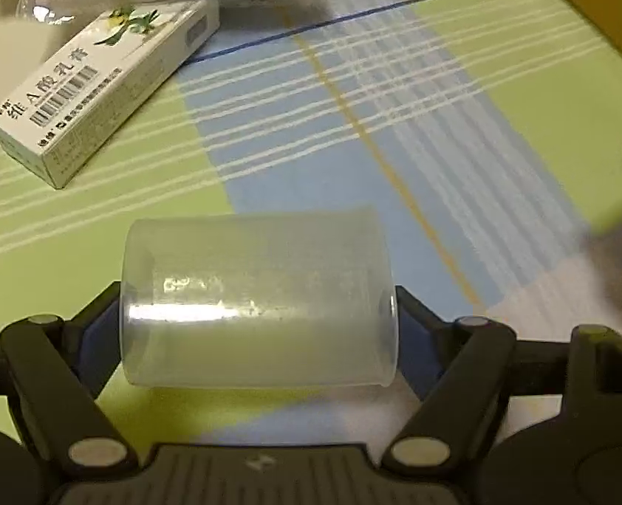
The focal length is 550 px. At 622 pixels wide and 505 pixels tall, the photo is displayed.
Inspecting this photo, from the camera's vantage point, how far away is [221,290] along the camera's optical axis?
13.8cm

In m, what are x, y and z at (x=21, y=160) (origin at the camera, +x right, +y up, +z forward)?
(-0.126, 0.037, 0.216)

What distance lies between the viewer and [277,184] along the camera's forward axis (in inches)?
9.17

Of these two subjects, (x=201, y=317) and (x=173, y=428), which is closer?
(x=201, y=317)

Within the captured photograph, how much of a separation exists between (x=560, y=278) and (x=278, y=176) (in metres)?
0.132

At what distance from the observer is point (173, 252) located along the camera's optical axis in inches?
5.54

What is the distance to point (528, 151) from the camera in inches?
10.03

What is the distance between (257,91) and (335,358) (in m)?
0.161

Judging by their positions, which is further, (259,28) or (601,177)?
(259,28)

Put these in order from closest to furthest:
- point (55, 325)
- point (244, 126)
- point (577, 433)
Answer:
point (577, 433) < point (55, 325) < point (244, 126)

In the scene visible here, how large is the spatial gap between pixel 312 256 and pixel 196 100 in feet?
0.457

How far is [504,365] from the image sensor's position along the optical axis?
0.293 ft

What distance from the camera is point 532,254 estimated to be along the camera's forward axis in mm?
229

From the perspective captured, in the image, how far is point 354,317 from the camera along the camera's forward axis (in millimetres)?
137

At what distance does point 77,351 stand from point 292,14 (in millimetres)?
237

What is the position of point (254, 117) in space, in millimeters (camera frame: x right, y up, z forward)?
(-26, 62, 247)

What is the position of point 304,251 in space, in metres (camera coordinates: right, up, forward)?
(-0.002, 0.000, 0.144)

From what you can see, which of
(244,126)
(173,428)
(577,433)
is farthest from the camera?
(244,126)

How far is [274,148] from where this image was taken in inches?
9.48

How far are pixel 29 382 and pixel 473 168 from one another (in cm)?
21.6

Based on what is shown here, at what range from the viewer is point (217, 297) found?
0.137 meters

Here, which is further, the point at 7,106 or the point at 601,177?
the point at 601,177

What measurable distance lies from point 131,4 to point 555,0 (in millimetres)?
270
